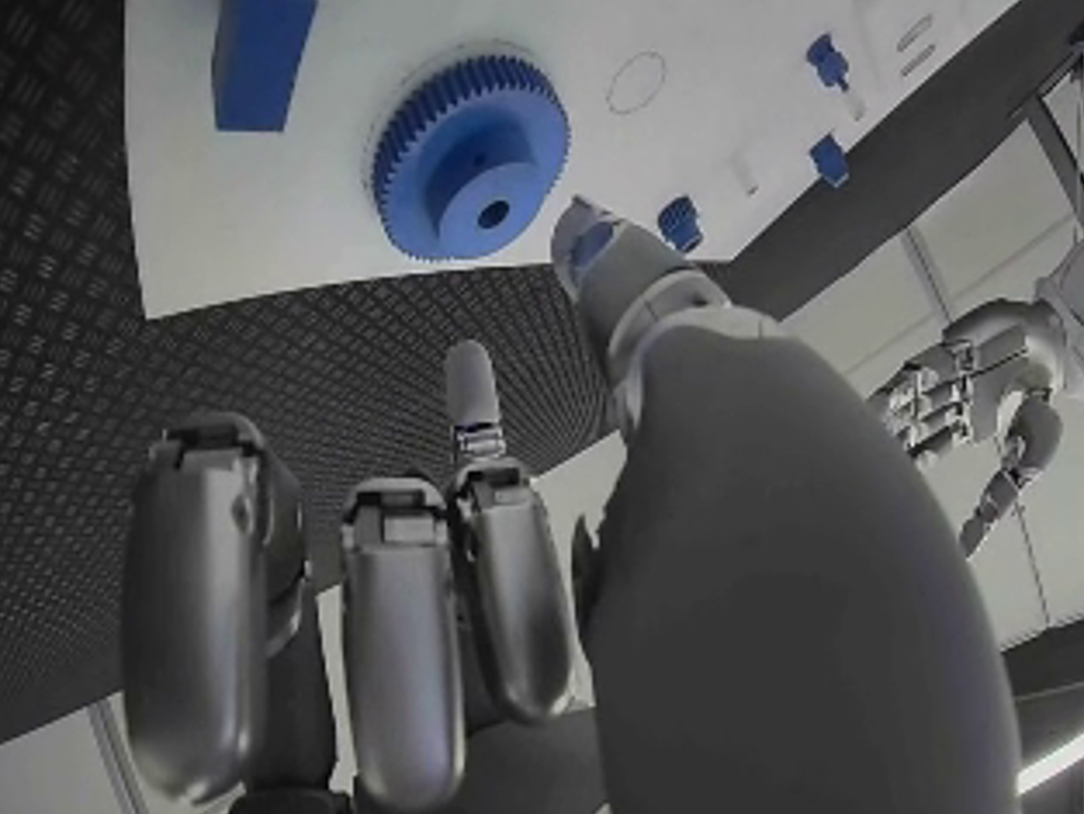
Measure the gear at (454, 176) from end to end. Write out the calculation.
Real size ≈ 5.8 cm
Opposite edges: (399, 250), (536, 68)
Apparent size = √((536 - 399)² + (250 - 68)²) = 228 px
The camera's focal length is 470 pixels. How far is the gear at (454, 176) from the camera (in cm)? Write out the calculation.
Depth = focal length × real size / apparent size = 470 × 5.8 / 228 = 12.0 cm
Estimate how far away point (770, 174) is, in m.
0.273
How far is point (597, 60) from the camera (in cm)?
12.7
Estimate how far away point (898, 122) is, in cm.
31.7
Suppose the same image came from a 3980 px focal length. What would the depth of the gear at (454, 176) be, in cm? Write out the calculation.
Depth = focal length × real size / apparent size = 3980 × 5.8 / 228 = 101.2 cm
